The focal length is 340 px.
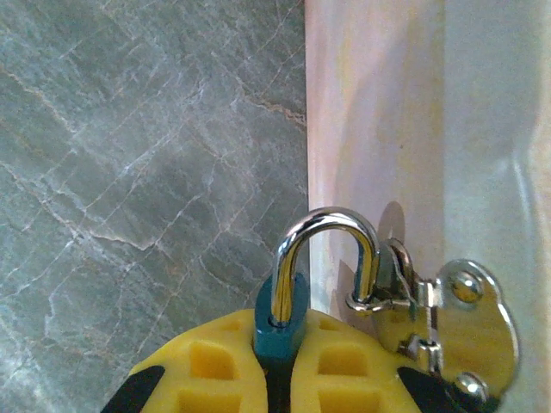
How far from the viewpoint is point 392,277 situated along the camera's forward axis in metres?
0.071

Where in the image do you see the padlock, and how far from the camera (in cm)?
[277, 314], 7.0 cm

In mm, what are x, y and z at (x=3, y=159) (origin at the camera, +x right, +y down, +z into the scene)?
(-80, -13, 97)

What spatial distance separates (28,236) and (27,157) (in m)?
0.024

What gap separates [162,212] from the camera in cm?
11.0

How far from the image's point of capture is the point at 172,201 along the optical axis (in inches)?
4.37

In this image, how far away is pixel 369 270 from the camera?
7.1cm

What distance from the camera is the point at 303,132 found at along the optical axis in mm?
123

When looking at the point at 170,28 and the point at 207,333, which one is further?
the point at 170,28

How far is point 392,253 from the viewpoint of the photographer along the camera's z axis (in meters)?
0.071

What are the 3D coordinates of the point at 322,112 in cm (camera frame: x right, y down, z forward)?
(1.5, -3.1, 11.3)

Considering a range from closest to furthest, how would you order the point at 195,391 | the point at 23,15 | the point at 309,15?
the point at 195,391, the point at 23,15, the point at 309,15

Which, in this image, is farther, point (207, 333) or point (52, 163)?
point (52, 163)

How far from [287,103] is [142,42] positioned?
5.1 centimetres

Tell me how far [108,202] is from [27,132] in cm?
3.0

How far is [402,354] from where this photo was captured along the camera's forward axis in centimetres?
6.9

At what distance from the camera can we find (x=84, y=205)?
0.340ft

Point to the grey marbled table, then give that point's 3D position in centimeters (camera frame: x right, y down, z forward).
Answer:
[129,129], at (-4.7, -2.4, 10.6)

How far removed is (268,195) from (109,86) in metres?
0.062
